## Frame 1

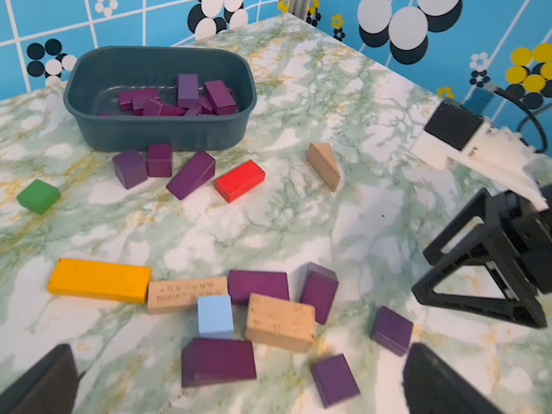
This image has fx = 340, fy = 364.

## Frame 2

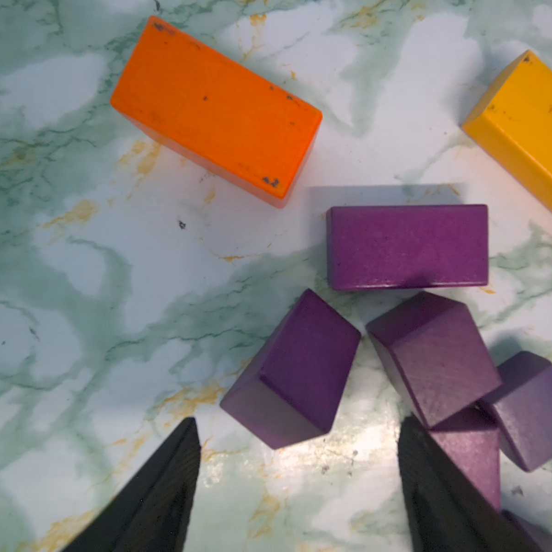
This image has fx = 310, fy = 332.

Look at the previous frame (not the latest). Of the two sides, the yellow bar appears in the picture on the left.
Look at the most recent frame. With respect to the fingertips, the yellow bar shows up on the right side of the frame.
